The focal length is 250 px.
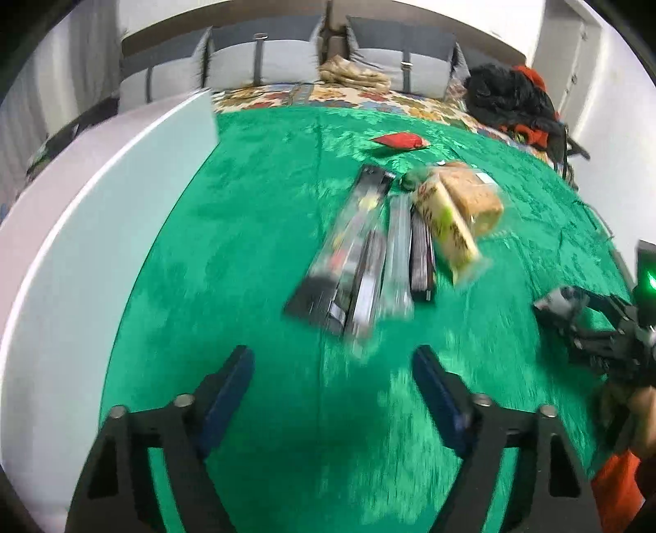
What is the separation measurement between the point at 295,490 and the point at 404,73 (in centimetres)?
142.7

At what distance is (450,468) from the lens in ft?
0.393

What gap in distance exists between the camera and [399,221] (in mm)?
221

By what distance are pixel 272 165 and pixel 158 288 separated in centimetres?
20.7

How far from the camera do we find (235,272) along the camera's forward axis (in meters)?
0.196

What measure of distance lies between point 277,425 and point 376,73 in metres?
1.260

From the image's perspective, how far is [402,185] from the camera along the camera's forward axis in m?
0.275

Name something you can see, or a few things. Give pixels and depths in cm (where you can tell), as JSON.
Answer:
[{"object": "bagged bread loaf", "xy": [471, 197], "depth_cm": 21.0}, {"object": "green cloth", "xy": [247, 247], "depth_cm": 21.3}, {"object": "white board", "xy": [83, 229]}, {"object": "yellow cracker pack", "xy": [447, 225], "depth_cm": 19.6}]

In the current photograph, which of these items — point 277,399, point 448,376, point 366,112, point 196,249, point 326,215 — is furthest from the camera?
point 366,112

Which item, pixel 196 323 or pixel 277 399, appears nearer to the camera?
pixel 277 399

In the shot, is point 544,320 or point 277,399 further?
point 544,320

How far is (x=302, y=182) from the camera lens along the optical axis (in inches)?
10.81

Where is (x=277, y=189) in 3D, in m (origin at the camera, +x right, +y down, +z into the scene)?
(-0.060, -0.103, 0.265)

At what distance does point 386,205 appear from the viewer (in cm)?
24.6

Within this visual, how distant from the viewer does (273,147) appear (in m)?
0.327

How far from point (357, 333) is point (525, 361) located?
15.5 centimetres

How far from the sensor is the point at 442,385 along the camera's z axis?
7.8cm

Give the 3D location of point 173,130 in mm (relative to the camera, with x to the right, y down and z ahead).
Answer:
(-174, -166, 202)
